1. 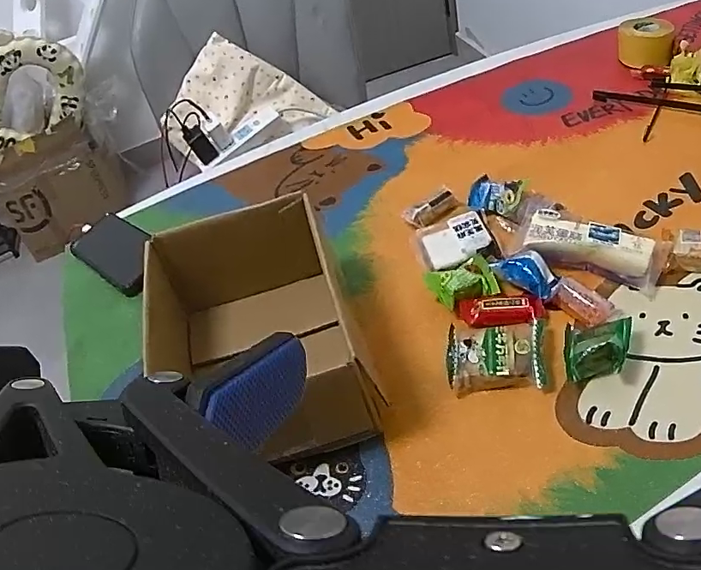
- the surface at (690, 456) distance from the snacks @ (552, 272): 221 mm
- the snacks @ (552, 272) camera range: 571 mm
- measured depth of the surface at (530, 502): 431 mm
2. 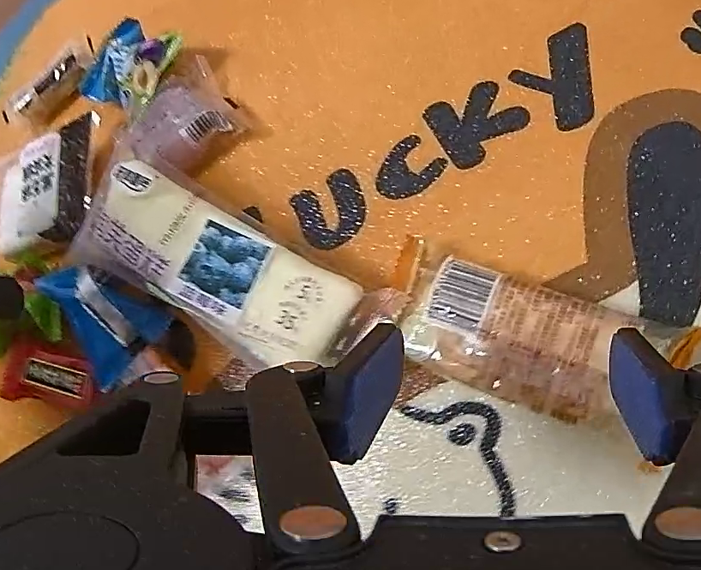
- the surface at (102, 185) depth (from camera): 256 mm
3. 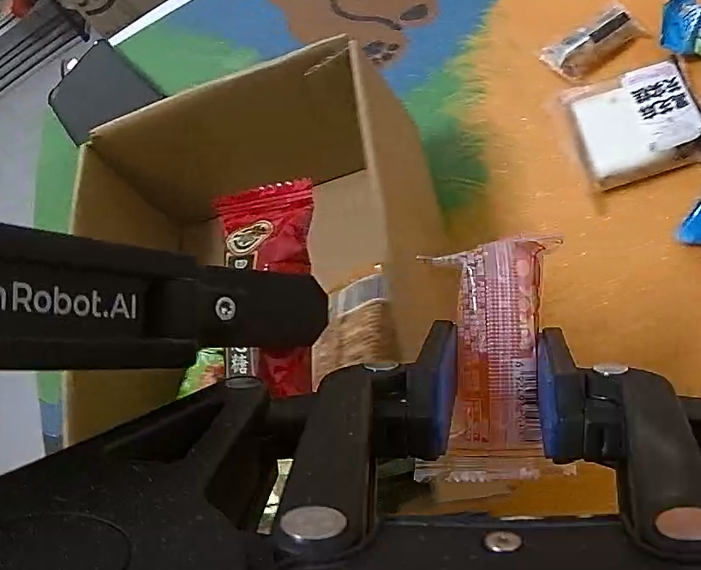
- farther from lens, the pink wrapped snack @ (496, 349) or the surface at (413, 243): the surface at (413, 243)
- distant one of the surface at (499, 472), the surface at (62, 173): the surface at (62, 173)
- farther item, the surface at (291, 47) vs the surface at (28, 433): the surface at (28, 433)
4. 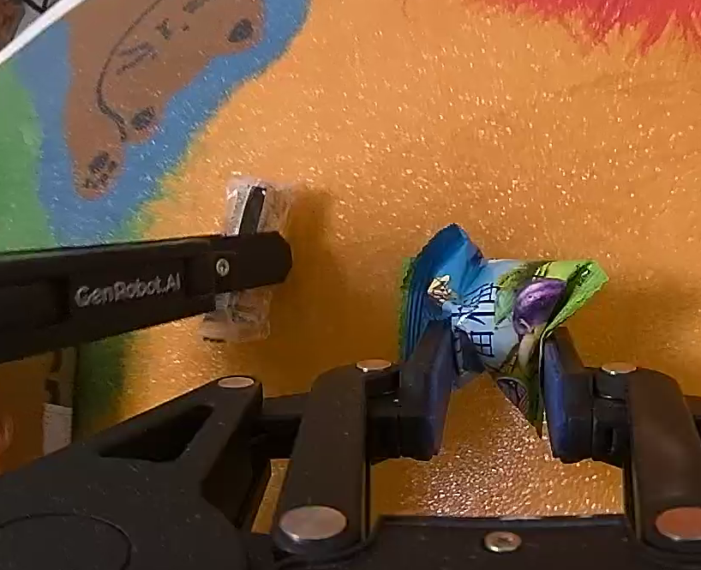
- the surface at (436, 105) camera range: 239 mm
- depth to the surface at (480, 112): 229 mm
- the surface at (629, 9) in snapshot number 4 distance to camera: 206 mm
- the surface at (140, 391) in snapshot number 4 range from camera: 288 mm
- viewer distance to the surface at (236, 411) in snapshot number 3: 90 mm
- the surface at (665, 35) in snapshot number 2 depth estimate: 228 mm
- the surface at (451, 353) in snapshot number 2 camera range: 208 mm
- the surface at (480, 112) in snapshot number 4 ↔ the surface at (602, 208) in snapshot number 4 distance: 61 mm
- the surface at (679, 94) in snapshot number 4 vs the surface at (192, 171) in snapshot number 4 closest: the surface at (679, 94) in snapshot number 4
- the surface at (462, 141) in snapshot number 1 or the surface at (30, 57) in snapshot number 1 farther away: the surface at (30, 57) in snapshot number 1
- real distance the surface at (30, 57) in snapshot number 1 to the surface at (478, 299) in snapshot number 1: 1645 mm
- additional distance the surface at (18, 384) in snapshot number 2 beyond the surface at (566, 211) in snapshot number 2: 50 mm
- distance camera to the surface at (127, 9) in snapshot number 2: 340 mm
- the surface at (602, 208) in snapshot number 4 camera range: 197 mm
